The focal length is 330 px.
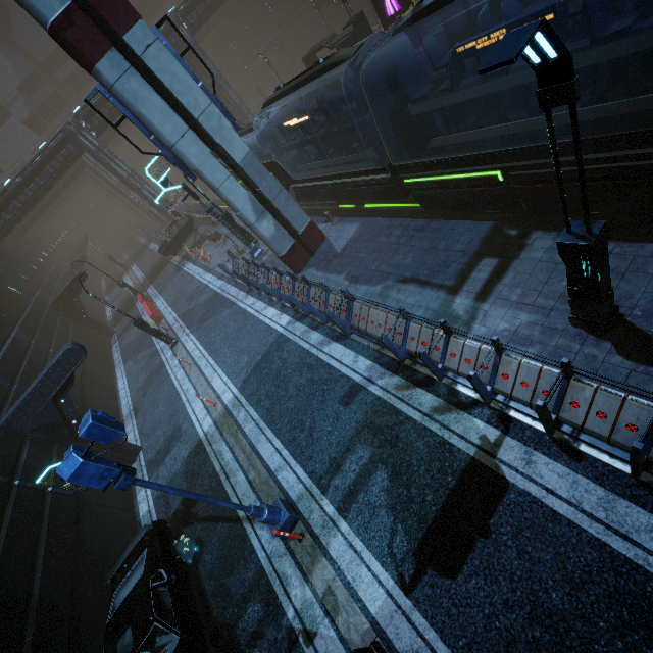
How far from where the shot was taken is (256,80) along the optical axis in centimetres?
5088

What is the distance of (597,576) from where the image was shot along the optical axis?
474cm

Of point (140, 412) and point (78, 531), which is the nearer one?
point (78, 531)

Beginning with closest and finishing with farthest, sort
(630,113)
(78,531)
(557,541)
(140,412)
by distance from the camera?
(557,541), (630,113), (78,531), (140,412)

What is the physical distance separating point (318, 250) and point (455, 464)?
1074 cm

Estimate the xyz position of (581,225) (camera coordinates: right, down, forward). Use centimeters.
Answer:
(396, -156, 508)

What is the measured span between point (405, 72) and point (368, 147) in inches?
184

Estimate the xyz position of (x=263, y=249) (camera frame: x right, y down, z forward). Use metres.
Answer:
(-3.61, -4.43, 18.77)

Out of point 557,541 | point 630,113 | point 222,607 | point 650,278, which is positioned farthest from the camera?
point 222,607

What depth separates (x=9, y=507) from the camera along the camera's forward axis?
920 centimetres

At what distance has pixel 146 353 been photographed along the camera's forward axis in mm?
21125

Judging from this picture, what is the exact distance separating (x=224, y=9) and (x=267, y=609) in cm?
6067

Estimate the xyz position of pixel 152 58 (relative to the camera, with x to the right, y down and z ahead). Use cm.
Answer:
(-519, -799, 974)

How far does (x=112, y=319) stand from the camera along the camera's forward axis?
105 ft

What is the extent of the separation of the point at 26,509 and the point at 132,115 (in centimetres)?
1209

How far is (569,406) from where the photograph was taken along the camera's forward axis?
18.5 feet

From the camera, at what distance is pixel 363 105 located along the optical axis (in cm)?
1000

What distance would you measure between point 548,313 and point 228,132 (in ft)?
37.5

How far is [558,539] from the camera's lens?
519cm

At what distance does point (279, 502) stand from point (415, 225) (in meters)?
9.72

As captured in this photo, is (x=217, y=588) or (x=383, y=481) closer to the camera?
(x=383, y=481)

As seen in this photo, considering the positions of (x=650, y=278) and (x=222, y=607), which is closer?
(x=650, y=278)

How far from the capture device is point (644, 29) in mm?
5613
